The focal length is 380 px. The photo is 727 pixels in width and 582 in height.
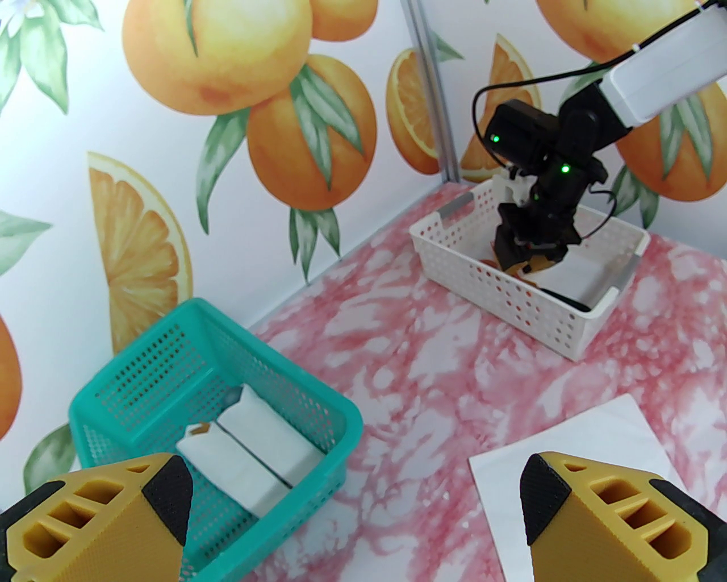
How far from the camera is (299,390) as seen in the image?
1.140 feet

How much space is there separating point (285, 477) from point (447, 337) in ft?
0.84

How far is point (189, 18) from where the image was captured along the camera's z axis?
378 millimetres

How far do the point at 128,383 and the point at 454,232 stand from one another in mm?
530

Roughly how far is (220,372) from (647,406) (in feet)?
1.82

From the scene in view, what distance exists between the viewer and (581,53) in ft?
1.50

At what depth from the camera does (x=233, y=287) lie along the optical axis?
579 mm

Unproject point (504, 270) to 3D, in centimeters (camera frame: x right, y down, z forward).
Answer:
(18.5, -2.8, 45.0)

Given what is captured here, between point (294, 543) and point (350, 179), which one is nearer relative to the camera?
point (294, 543)

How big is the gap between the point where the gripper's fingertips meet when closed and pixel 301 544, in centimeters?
29.7

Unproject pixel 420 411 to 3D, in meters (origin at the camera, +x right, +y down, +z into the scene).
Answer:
(0.072, 0.128, 0.400)

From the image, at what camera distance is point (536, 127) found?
1.088 ft

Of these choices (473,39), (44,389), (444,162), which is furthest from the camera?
(444,162)

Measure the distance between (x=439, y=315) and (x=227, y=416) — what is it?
303 millimetres

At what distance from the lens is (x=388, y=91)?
0.66 m

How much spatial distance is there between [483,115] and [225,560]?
825 mm

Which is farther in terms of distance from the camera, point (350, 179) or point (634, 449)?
point (350, 179)

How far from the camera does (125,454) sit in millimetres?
422

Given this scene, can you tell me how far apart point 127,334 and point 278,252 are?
0.902ft

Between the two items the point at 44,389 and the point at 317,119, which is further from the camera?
the point at 317,119

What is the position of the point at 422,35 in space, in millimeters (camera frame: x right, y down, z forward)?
(140, -524, 638)

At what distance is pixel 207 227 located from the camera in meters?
0.52

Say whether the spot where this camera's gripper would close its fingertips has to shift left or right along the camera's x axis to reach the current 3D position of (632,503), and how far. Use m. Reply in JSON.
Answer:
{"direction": "right", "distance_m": 0.065}

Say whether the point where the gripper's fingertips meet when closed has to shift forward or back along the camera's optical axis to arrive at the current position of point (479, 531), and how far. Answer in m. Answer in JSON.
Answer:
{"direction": "forward", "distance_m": 0.186}

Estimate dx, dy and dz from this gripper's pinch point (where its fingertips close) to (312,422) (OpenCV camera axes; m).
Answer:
(-0.035, 0.081, 0.269)

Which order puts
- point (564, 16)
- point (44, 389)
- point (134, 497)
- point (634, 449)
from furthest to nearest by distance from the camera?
point (564, 16) → point (44, 389) → point (634, 449) → point (134, 497)

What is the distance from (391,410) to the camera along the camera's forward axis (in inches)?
16.19
